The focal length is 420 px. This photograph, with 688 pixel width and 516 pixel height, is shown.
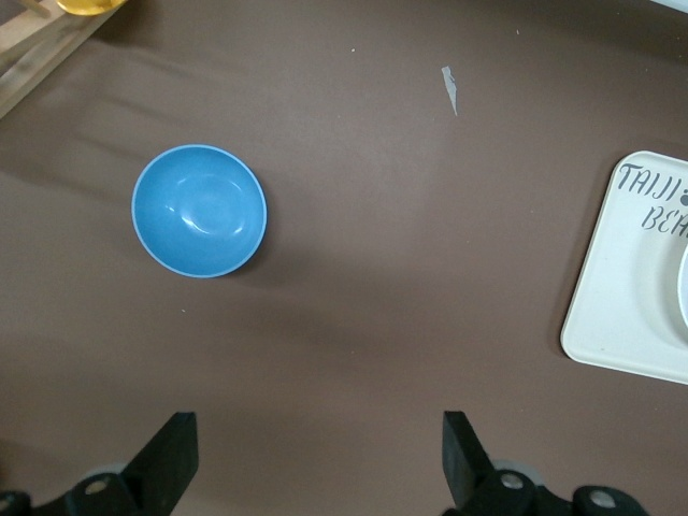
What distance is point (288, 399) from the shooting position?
0.517 meters

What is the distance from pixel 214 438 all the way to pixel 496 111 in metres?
0.520

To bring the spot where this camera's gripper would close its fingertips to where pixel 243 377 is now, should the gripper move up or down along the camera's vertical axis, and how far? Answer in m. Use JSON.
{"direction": "down", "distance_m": 0.078}

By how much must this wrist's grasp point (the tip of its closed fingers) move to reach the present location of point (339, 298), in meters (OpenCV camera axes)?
(0.000, -0.020, 0.335)

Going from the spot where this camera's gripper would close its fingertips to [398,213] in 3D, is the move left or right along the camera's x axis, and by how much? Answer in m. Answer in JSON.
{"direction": "right", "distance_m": 0.069}

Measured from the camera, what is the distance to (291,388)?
51.5 centimetres

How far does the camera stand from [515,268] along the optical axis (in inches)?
19.89

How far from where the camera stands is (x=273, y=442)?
1.723ft

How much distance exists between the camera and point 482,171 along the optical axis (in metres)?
0.484

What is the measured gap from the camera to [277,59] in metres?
0.452

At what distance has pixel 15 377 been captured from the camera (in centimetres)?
49.4

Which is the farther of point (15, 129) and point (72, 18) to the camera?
point (15, 129)

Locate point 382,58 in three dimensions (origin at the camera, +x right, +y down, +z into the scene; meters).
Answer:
(0.038, -0.226, 0.457)

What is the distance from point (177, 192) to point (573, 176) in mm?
454

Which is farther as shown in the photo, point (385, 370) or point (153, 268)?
point (385, 370)

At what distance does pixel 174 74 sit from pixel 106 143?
10.7cm

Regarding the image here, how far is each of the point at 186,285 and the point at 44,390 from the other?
0.219 meters

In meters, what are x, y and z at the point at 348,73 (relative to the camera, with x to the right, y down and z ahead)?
(0.001, -0.209, 0.458)

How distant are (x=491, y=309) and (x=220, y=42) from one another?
43.6 centimetres

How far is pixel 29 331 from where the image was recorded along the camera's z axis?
486 mm

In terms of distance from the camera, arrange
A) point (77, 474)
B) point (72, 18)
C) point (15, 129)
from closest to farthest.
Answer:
point (72, 18) → point (15, 129) → point (77, 474)

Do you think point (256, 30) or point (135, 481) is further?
point (256, 30)

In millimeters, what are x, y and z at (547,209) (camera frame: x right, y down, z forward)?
(239, -65, 495)

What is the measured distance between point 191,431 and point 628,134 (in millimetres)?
556

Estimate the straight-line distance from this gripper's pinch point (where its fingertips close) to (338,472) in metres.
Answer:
0.427

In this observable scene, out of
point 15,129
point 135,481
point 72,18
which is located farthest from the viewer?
point 15,129

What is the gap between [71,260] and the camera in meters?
0.475
